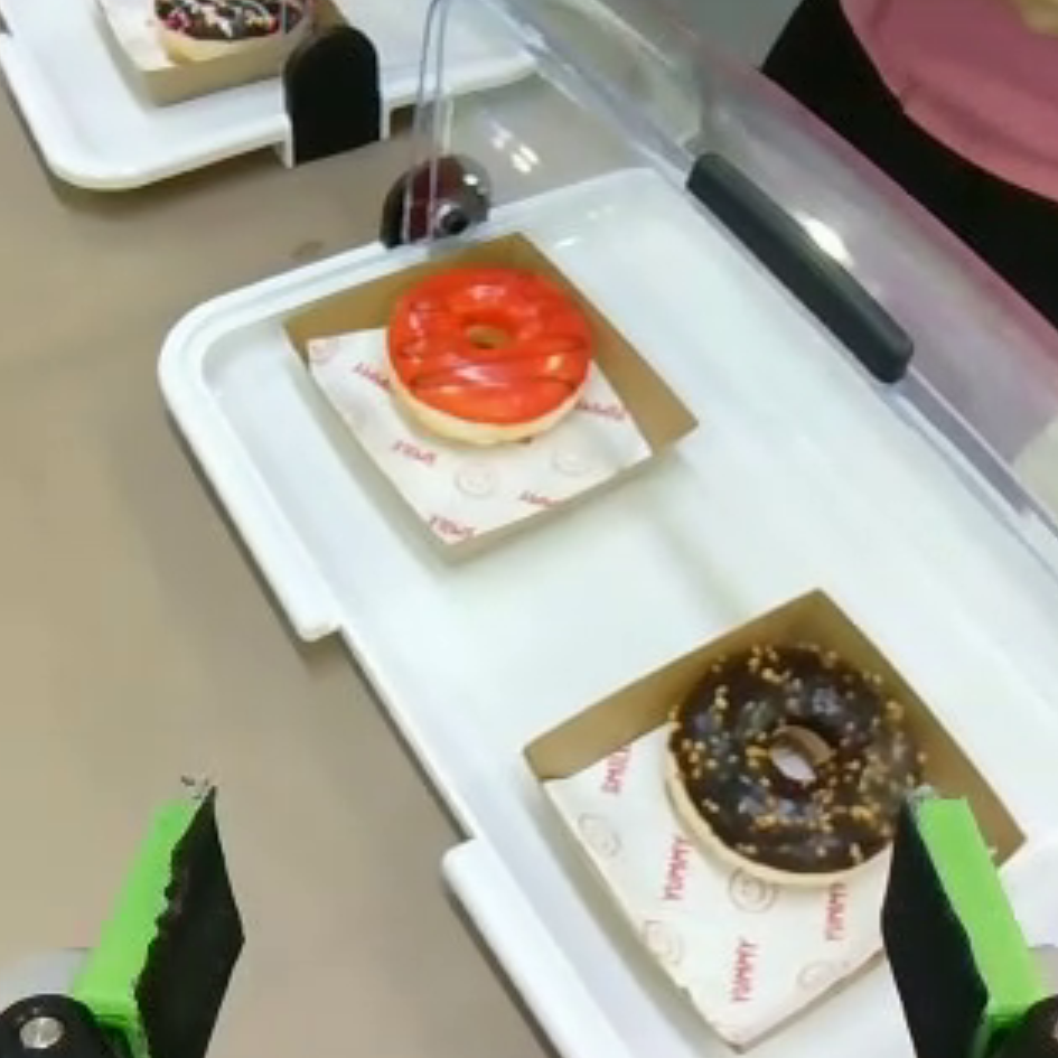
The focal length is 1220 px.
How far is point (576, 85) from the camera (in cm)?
41.1
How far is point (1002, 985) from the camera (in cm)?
9.7
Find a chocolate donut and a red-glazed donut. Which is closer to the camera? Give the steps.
Chocolate donut: pixel (794, 757), depth ≈ 43.4 cm
Red-glazed donut: pixel (488, 344), depth ≈ 53.5 cm
Depths: 43.4 < 53.5
Closer: chocolate donut
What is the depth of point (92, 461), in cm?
51.3
